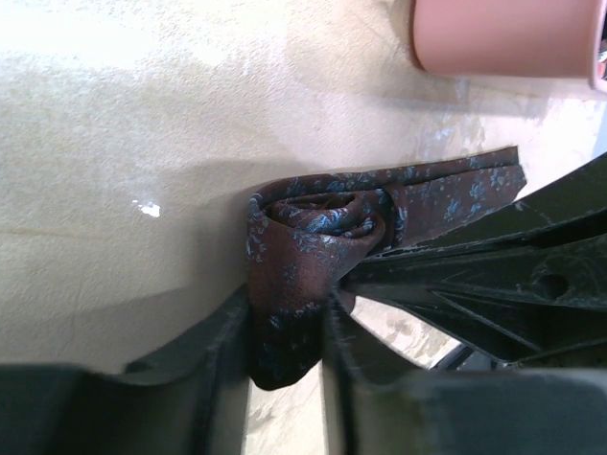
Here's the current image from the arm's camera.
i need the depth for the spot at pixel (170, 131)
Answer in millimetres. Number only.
121
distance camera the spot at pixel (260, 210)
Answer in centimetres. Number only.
12.7
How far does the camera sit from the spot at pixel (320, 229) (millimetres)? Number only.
119
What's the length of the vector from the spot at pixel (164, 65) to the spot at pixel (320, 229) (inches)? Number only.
2.7
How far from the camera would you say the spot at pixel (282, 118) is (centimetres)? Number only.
15.1
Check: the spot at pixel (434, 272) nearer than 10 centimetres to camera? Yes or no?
No
